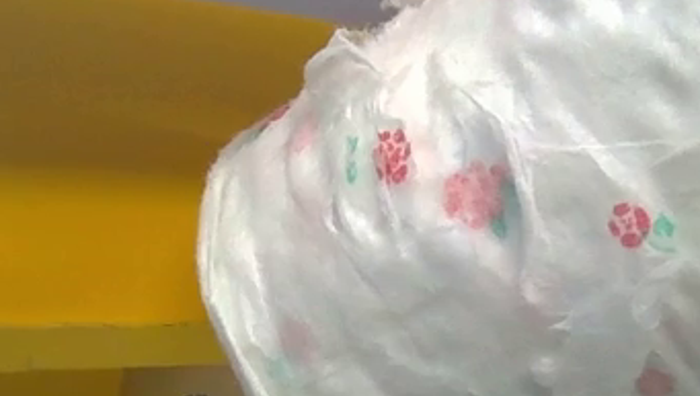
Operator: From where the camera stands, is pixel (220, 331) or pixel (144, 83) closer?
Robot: Pixel (220, 331).
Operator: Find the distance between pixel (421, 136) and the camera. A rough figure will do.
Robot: 5in.
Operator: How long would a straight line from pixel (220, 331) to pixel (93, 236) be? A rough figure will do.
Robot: 3in.
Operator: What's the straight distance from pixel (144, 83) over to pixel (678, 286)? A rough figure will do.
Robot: 8in.
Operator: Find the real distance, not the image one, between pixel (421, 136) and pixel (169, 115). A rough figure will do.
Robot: 6in.
